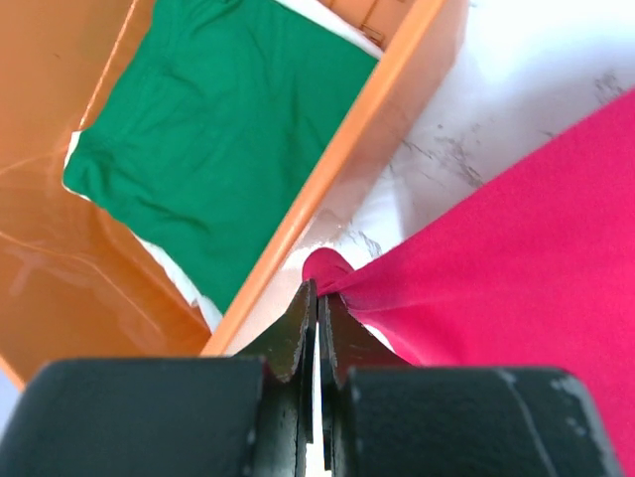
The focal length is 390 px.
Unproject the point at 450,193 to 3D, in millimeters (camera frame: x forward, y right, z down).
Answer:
(299, 99, -36)

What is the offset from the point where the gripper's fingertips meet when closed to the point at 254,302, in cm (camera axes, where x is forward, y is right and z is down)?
(2.6, -2.9, 1.0)

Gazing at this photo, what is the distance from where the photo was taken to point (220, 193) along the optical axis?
294mm

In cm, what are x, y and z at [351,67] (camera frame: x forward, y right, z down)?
(26.4, 2.0, -11.8)

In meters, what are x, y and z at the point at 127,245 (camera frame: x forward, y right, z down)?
(0.376, -0.190, 0.006)

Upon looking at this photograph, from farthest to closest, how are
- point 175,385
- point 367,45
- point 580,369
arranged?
1. point 367,45
2. point 580,369
3. point 175,385

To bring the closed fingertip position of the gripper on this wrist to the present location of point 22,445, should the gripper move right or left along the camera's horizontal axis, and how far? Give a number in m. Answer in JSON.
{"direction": "left", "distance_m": 0.021}

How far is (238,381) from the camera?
0.033 m

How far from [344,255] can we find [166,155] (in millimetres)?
168

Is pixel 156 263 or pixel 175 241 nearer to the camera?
pixel 175 241

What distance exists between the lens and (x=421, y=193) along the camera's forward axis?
1.008ft

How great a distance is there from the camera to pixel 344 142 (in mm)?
154

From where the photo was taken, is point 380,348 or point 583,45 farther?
point 583,45

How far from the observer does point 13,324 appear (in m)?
0.256

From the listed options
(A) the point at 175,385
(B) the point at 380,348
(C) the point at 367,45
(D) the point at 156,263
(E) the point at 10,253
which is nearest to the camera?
(A) the point at 175,385

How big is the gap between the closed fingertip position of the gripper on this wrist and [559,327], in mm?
114

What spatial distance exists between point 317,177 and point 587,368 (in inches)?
5.95

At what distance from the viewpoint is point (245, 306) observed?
0.175 metres

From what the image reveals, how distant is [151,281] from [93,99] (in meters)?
0.170

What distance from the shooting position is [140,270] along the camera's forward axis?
369 mm

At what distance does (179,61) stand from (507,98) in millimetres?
256

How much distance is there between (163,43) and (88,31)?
2.28 inches

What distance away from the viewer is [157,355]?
29.7 cm

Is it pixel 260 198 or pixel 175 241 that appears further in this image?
pixel 175 241

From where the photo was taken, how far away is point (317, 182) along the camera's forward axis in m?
0.159

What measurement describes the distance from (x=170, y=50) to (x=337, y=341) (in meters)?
0.311

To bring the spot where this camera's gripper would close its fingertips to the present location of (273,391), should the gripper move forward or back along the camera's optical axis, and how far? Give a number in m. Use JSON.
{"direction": "back", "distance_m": 0.108}
